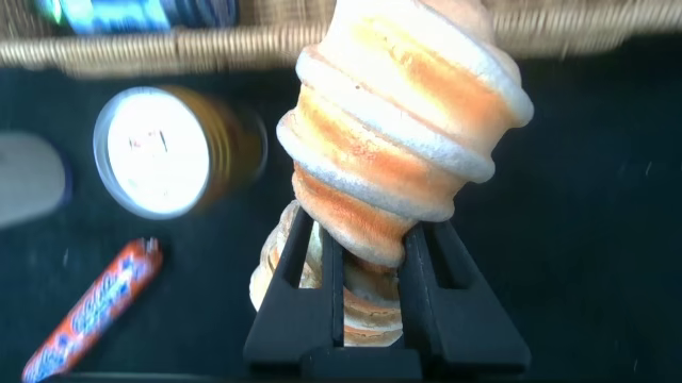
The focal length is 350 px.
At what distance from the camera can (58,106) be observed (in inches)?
10.05

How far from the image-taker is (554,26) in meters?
0.169

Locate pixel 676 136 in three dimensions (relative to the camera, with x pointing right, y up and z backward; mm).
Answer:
(216, 38, -220)

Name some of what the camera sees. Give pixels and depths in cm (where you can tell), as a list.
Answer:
- striped bread roll (404, 117)
- gold can (159, 149): 16.7 cm

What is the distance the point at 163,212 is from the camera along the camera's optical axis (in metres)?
0.173

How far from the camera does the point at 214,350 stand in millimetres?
289

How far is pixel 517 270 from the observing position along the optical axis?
24.9 cm

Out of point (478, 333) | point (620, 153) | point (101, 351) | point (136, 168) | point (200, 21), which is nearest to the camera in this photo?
point (478, 333)

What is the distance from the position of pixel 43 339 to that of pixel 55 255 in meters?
0.085

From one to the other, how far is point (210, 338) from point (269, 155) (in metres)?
0.163

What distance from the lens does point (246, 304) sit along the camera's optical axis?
10.88 inches

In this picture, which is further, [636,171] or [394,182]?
[636,171]

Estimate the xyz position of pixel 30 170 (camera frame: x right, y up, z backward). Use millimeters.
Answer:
(-208, 17, -231)

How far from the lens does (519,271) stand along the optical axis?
249 mm

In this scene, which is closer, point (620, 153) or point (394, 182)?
point (394, 182)

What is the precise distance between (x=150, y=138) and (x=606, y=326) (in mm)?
322

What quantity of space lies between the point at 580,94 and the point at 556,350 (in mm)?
185

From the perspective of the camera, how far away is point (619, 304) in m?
0.246
